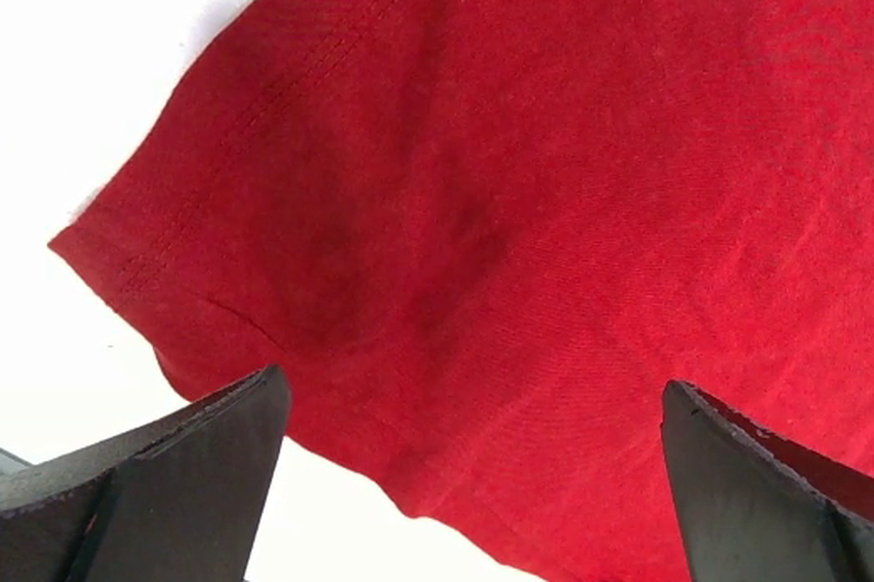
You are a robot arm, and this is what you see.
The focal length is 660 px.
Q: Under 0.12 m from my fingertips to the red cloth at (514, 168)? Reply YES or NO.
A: YES
